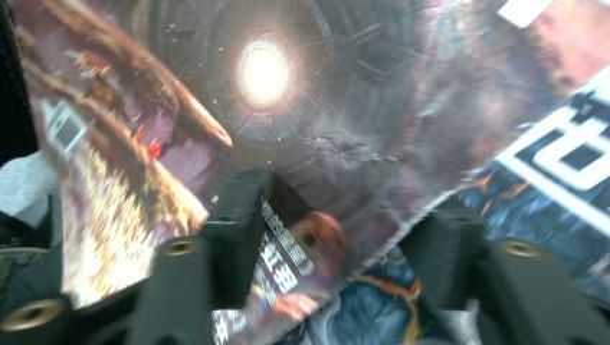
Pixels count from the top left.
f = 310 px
Q: Need depth of point 461,219 from the camera.
A: 1.5 in
B: 2.8 in
A: B
Q: What depth would a depth sensor at the camera report for point 471,233?
A: 2.7 in
B: 4.4 in
A: A
Q: Who's closer to the camera, point 346,155 or point 202,181?
A: point 346,155
B: point 202,181
A: A
Q: Judge whether point 202,75 lies more than 2 in away from the camera.
A: No
B: Yes
A: B
Q: From the camera, how far is point 91,118?
A: 3.7 in
B: 6.6 in
A: B
Q: Camera-to-point 266,322 range?
A: 9.6 in
B: 4.5 in
A: B
